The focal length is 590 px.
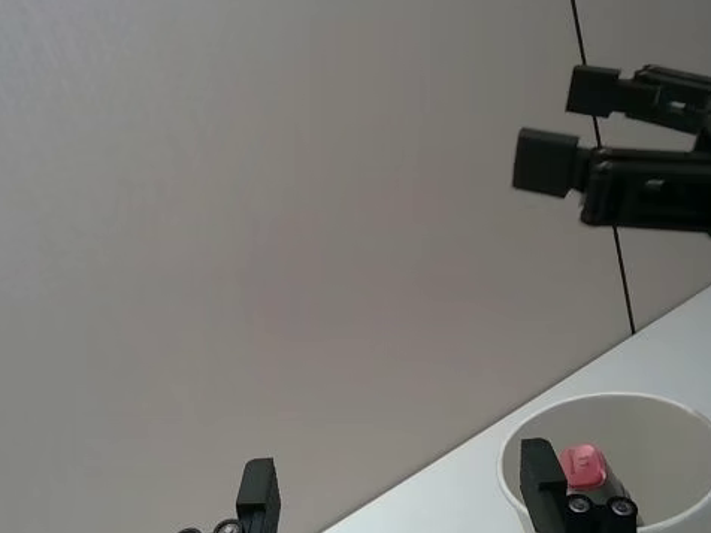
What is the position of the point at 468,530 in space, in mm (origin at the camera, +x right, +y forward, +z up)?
(73, 374, -171)

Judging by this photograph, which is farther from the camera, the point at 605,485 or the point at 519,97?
the point at 519,97

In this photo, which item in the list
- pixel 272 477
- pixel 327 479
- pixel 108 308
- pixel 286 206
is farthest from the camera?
pixel 327 479

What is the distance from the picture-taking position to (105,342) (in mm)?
340

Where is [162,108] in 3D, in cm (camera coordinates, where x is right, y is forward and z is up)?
(-11.0, 33.9, 9.0)

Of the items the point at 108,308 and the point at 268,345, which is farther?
the point at 268,345

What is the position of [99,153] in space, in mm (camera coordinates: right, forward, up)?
(-141, 328, 62)

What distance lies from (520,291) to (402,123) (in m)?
0.170

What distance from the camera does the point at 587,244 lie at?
1.639 ft

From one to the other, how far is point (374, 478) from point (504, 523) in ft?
0.335

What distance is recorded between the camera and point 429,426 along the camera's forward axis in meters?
0.448

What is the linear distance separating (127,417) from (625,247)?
1.401 ft

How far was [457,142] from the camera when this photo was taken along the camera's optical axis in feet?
1.411

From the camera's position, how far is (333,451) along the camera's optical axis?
415 millimetres

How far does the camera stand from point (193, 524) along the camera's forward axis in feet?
1.233

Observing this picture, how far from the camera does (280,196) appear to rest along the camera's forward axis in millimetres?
376

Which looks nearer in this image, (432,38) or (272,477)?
(272,477)

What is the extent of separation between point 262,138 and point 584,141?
27.6 cm

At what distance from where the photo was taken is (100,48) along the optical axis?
0.321 m

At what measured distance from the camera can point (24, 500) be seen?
1.085 feet

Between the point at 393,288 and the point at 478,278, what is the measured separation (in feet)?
0.249

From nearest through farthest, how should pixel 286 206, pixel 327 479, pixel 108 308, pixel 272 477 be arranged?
pixel 272 477 → pixel 108 308 → pixel 286 206 → pixel 327 479

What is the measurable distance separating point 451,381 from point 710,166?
319 millimetres
